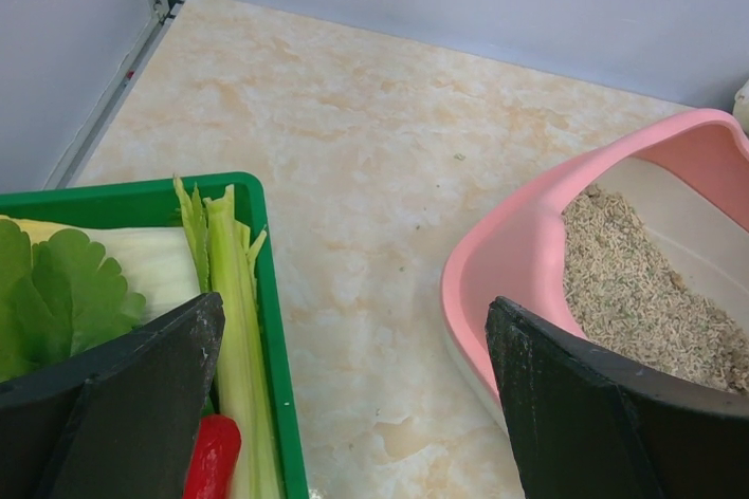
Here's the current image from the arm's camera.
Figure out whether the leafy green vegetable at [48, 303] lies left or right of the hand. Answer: left
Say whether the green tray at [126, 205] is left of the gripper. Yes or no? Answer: yes
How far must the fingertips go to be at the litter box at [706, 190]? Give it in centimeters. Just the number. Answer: 38.0
